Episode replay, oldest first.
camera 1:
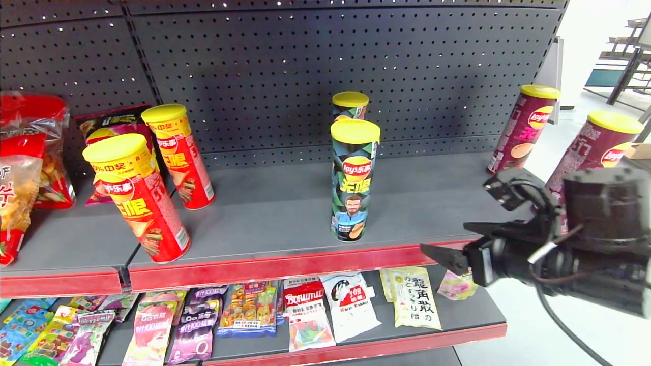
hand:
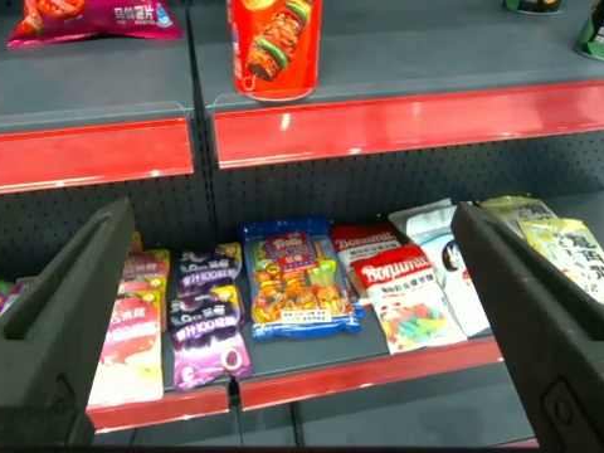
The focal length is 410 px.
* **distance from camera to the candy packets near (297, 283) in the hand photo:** 0.657 metres
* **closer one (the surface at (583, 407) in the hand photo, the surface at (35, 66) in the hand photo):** The surface at (583, 407) in the hand photo
